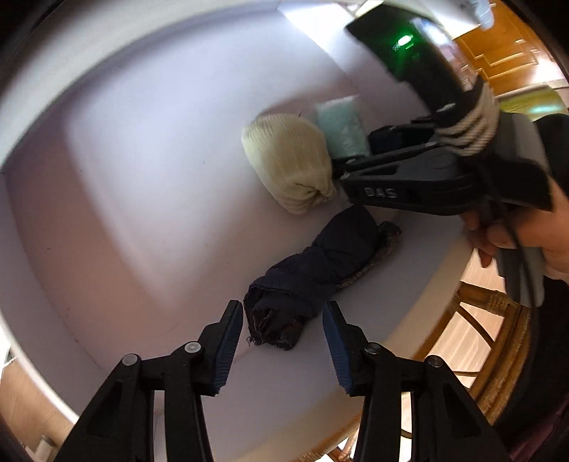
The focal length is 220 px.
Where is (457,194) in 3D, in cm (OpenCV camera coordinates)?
(8.3, -2.4, 7.7)

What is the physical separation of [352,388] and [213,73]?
262 mm

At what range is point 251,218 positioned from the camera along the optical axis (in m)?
0.182

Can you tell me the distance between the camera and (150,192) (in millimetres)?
152

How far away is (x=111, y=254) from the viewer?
0.465ft

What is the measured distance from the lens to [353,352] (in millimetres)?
74

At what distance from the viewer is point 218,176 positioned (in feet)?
0.559

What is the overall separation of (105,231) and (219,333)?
142 millimetres

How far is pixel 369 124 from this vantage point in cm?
20.5

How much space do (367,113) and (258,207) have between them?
171 mm

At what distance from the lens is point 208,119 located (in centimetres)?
16.3

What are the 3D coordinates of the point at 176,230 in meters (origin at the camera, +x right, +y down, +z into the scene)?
(-0.084, -0.013, 0.162)

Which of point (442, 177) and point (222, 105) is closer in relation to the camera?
point (442, 177)

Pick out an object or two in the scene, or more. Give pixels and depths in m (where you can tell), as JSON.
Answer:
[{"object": "dark navy rolled cloth", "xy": [317, 274], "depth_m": 0.170}, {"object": "bag", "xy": [340, 132]}, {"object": "wicker chair", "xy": [491, 338]}, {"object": "cream knit roll", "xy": [288, 160], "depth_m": 0.158}]

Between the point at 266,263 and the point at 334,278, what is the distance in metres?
0.059

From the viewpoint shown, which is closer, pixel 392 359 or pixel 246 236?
pixel 392 359

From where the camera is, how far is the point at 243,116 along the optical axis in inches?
6.81
